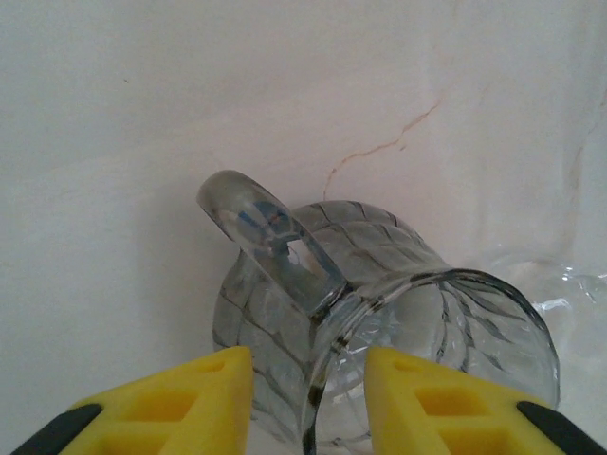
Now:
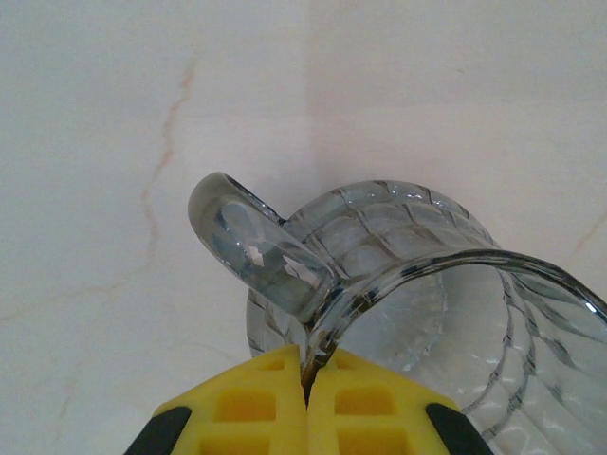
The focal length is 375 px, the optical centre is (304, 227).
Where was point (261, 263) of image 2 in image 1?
moved
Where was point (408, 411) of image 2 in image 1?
on the gripper
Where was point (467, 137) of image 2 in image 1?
[159, 147]
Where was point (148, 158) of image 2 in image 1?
out of view
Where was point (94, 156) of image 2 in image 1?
out of view
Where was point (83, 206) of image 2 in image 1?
out of view
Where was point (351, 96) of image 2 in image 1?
[1, 141]
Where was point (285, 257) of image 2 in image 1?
moved
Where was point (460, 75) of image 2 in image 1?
[124, 85]
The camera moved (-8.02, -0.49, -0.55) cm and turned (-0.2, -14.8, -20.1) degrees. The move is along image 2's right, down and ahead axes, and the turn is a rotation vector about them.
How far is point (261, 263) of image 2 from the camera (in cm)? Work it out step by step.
In image 1: it moved, so can't triangulate
Estimated depth ≈ 8.9 cm
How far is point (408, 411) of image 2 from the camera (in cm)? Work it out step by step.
In image 1: it moves with the camera, so can't triangulate
Estimated depth ≈ 6.1 cm
